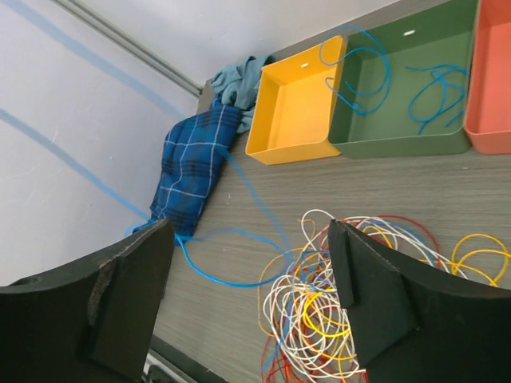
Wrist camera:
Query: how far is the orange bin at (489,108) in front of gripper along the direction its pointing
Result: Around 24.9 centimeters to go.
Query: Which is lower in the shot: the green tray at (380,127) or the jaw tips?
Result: In the shot, the jaw tips appear lower than the green tray at (380,127).
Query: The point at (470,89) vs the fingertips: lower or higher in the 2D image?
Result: The point at (470,89) is higher in the 2D image.
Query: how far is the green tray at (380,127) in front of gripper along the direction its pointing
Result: Around 30.9 centimeters to go.
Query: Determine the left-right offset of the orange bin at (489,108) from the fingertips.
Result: It's 29.4 centimeters to the right.
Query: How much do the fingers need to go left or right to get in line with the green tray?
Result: Best guess: 19.5 centimeters to the right.
